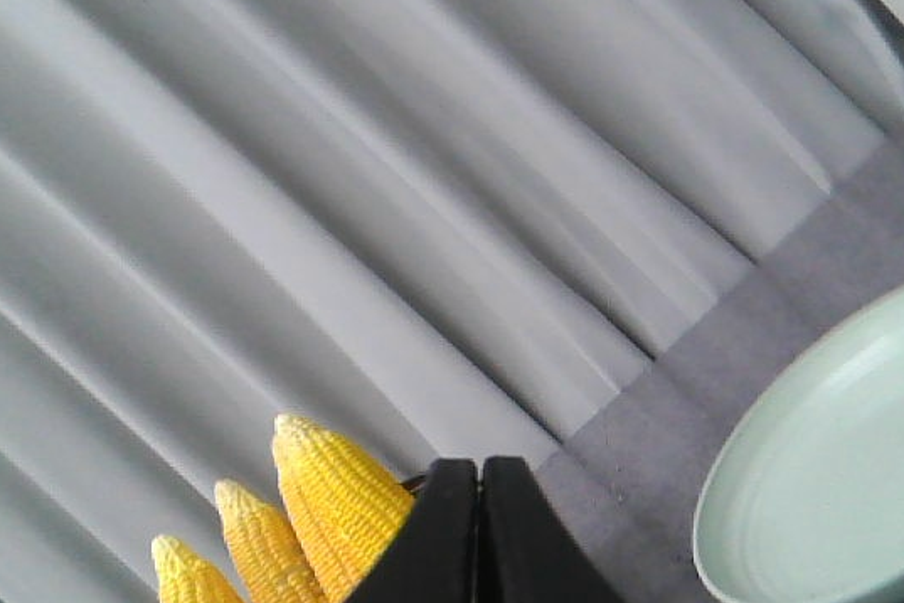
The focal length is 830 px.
is the pale plate on the gripper's right side
A: Yes
B: No
Answer: A
How far must the end effector move forward until its tips are level with the pale plate?
A: 0.369m
B: 0.140m
C: 0.227m
D: 0.601m
Answer: C
